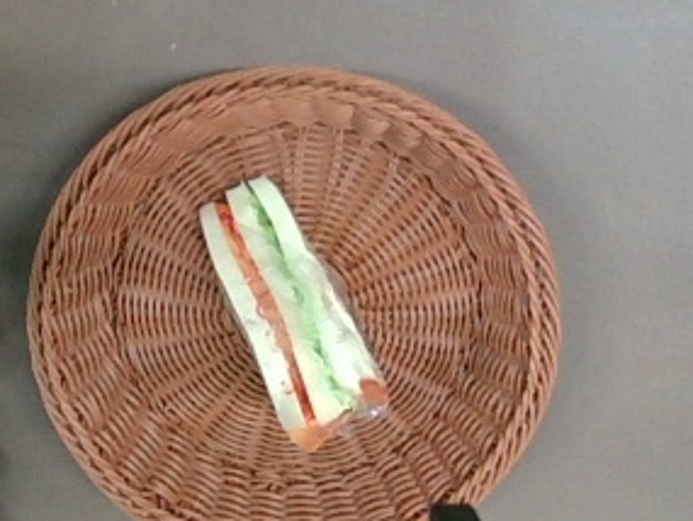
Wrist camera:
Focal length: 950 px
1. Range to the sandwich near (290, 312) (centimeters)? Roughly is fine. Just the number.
49
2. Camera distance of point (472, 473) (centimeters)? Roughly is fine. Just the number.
55
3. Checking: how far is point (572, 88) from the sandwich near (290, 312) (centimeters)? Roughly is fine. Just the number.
21
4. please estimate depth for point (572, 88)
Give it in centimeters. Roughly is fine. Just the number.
55
